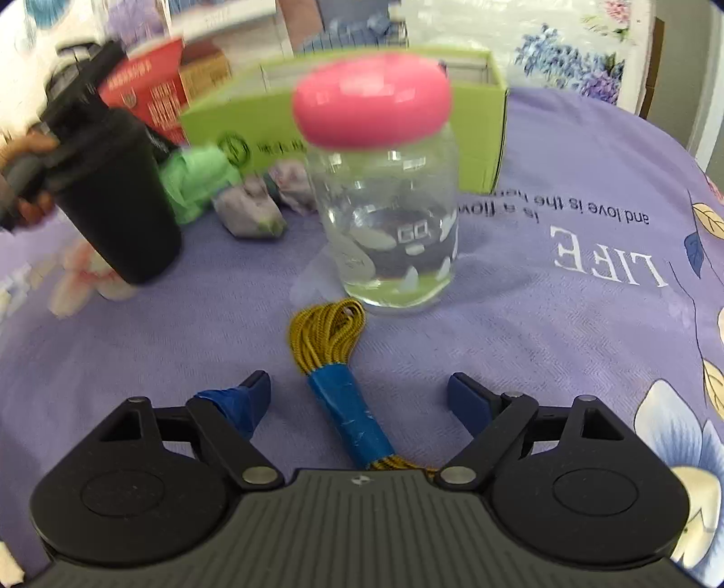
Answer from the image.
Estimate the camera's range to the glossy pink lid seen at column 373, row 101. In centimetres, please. 10.1 cm.
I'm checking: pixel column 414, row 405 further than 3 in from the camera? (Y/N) Y.
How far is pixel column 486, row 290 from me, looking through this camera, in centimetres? 18.8 cm.
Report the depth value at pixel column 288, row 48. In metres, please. 0.400 m.
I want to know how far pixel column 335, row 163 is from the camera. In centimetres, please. 12.5 cm.
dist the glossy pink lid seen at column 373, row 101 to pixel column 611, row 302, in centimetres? 18.3 cm.
